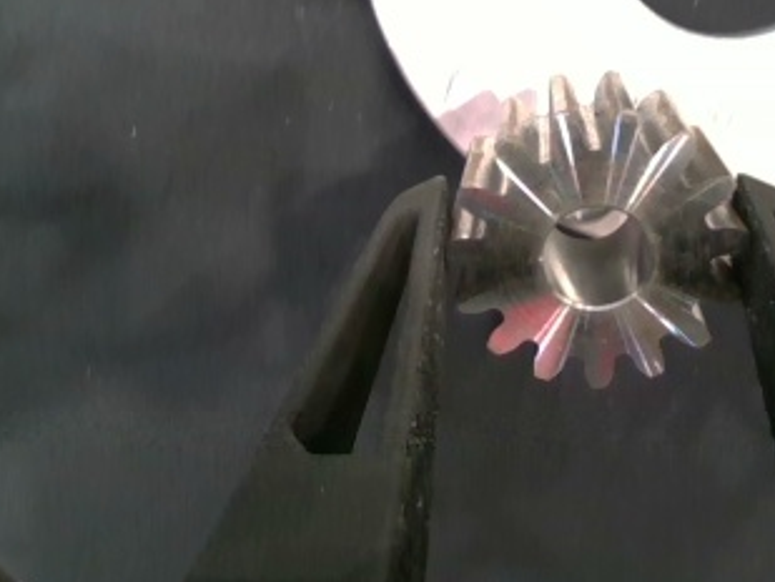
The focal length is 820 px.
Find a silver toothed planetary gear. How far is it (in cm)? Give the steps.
Position in the image: (598, 232)
Endpoints: (544, 377), (636, 106)
Span in the image = sqrt((636 - 544)**2 + (377 - 106)**2) = 286 px
True span ~ 4.1 cm
Distance = focal length * true span / span in the image = 820 * 4.1 / 286 = 11.8 cm
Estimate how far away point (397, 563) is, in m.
0.069
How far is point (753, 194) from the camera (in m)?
0.112
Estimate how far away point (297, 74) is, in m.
0.160
